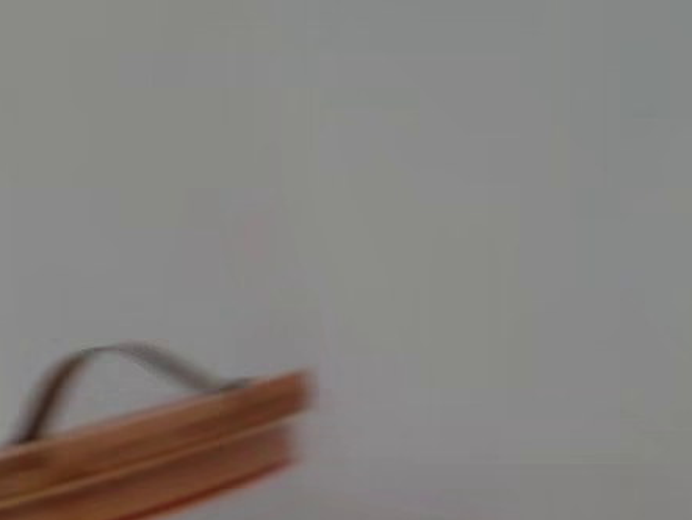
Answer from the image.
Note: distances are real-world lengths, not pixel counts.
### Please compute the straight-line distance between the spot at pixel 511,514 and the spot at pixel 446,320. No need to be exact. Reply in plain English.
approx 0.09 m

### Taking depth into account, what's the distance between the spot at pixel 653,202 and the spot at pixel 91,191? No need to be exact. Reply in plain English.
I get 0.29 m.

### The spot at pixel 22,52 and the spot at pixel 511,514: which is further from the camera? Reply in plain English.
It would be the spot at pixel 22,52.

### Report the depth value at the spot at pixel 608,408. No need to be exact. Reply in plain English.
It's about 0.42 m away.

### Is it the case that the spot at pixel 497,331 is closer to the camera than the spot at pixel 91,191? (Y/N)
Y

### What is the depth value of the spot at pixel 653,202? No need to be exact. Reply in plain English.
It's about 0.42 m away.

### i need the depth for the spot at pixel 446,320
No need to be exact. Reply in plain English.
I'd estimate 0.45 m.

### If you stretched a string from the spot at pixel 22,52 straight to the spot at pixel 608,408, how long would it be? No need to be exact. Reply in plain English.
Just about 0.36 m.

